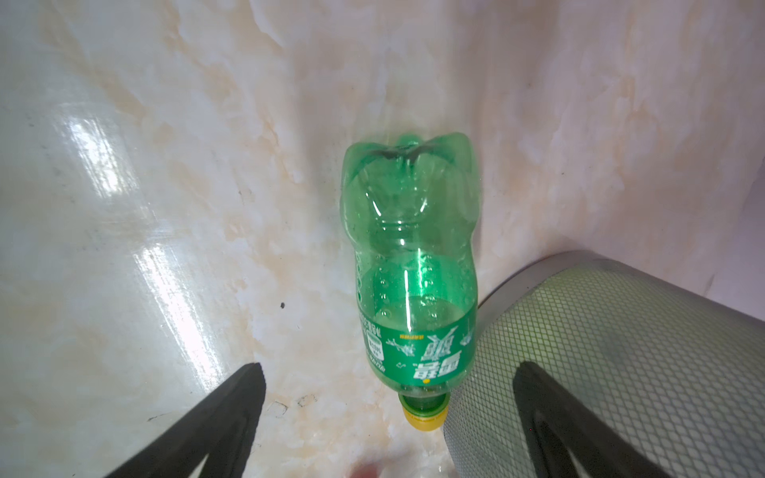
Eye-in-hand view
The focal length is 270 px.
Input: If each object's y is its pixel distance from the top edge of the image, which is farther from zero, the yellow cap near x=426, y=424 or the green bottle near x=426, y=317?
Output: the yellow cap
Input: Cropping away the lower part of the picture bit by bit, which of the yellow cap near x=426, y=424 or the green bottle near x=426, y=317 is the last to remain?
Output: the green bottle
